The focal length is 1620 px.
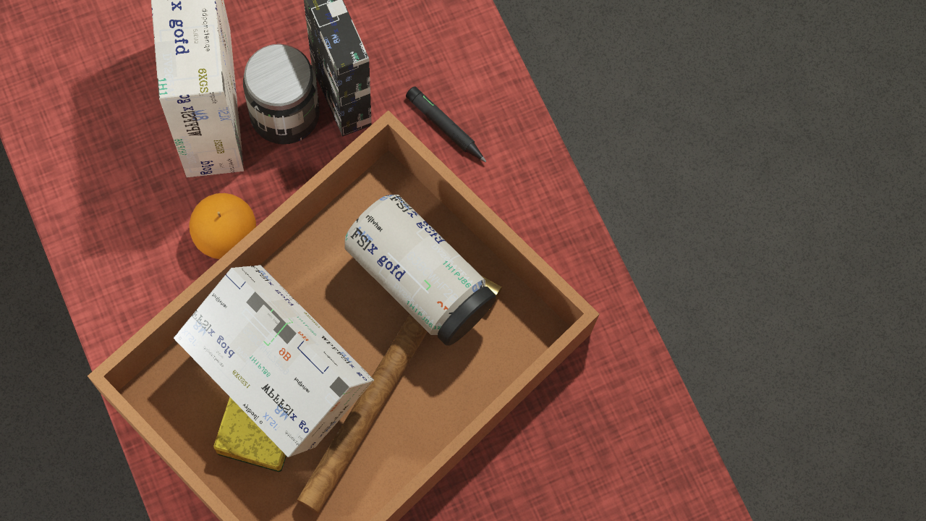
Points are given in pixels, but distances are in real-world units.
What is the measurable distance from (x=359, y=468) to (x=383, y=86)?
1.362 ft

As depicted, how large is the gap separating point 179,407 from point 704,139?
41.45 inches

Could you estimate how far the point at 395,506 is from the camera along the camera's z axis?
1525 millimetres

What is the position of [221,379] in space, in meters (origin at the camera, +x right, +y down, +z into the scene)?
(-0.231, 0.114, 1.546)

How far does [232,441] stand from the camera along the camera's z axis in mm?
1578

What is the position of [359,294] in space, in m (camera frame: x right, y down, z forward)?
(-0.107, 0.035, 1.662)

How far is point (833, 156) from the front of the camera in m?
2.389

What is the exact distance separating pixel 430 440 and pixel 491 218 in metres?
0.231

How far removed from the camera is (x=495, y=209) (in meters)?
1.700

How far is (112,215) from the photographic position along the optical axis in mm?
1681

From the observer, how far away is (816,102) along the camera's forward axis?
2.414 metres

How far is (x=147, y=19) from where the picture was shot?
1.751 meters

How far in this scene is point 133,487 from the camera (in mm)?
2199

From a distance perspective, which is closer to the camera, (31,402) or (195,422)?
(195,422)

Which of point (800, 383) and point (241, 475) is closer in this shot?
point (241, 475)

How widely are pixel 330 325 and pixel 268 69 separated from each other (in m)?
0.267

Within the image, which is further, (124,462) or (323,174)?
(124,462)
